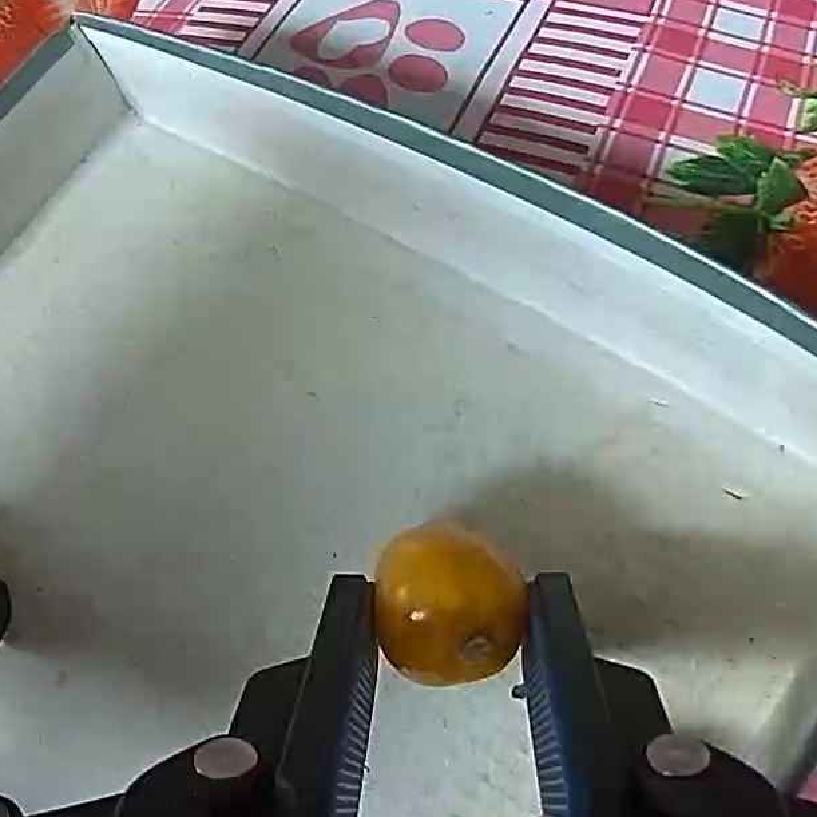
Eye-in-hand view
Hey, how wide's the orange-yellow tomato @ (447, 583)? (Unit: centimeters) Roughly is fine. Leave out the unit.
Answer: 2
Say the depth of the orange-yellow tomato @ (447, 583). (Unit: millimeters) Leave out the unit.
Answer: 107
